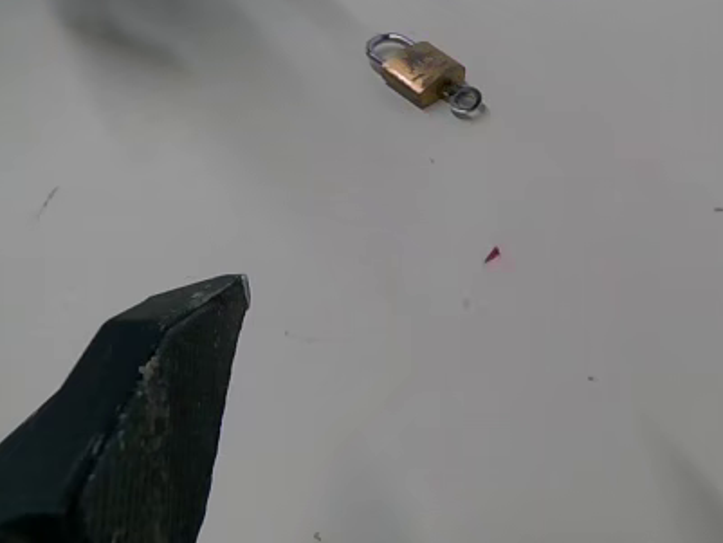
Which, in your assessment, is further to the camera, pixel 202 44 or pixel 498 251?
pixel 202 44

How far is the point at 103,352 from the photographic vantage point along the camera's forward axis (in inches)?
2.95

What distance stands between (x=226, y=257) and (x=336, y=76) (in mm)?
90

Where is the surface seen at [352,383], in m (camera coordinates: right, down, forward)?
(-0.002, 0.029, 0.188)

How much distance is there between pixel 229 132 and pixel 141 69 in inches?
2.18

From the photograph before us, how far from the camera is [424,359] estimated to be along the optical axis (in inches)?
7.58

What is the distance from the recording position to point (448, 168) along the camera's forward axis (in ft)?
0.77

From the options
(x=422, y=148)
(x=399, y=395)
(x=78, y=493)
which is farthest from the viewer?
(x=422, y=148)

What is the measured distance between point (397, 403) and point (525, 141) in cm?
10.7

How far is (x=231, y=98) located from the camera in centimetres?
26.5

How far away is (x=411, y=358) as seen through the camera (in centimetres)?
19.3

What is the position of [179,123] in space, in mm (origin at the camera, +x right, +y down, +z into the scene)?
(-65, -54, 259)

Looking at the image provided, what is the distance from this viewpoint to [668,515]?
145mm

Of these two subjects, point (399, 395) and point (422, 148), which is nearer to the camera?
point (399, 395)

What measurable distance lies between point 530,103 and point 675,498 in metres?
0.15

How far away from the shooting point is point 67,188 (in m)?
0.24

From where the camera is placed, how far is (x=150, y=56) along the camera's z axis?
11.20 inches

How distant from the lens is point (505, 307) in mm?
201

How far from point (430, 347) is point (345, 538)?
0.188ft

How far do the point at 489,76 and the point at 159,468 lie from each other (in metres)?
0.22

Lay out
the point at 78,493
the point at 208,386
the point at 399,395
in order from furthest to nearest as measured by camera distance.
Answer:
the point at 399,395
the point at 208,386
the point at 78,493

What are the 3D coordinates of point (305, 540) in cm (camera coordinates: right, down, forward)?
(-1.1, 5.7, 15.6)

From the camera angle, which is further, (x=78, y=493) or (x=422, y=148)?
(x=422, y=148)
